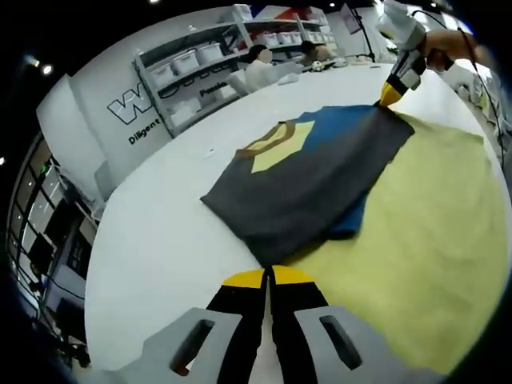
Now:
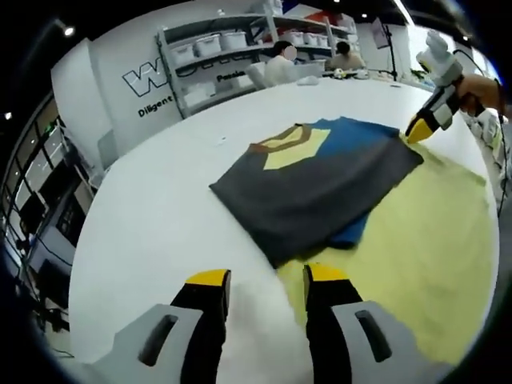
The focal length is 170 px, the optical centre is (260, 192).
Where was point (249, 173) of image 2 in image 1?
[238, 179]
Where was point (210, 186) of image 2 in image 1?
[201, 199]
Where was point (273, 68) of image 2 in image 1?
[252, 73]
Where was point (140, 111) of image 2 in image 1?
[130, 138]
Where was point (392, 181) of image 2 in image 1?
[386, 157]
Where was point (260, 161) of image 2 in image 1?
[247, 165]
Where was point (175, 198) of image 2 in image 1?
[171, 217]
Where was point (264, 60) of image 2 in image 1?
[242, 67]
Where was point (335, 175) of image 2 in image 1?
[324, 164]
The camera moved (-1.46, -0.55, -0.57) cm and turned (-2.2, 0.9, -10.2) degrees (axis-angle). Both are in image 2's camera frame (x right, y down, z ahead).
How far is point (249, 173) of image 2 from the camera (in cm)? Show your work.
In image 1: (238, 179)
Lens distortion: small
With the camera's turn undone = (238, 179) rotated by (2.2, -0.9, 10.2) degrees = (238, 168)
Shift in x = 238 - 249 = -11 px
Pixels from centre = 238 - 260 = -22 px
Depth = (focal length × move right - pixels from centre × move ahead) / shift = (170 × (-1.46) - (-22) × (-0.57)) / (-11) = (-248.2 - 12.54) / (-11) = -260.74 / (-11) = 23.7 cm
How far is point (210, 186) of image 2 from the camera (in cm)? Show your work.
In image 1: (201, 199)
Lens distortion: small
With the camera's turn undone = (201, 199) rotated by (2.2, -0.9, 10.2) degrees = (198, 182)
Shift in x = 198 - 210 = -12 px
Pixels from centre = 198 - 260 = -62 px
Depth = (focal length × move right - pixels from centre × move ahead) / shift = (170 × (-1.46) - (-62) × (-0.57)) / (-12) = (-248.2 - 35.34) / (-12) = -283.54 / (-12) = 23.6 cm
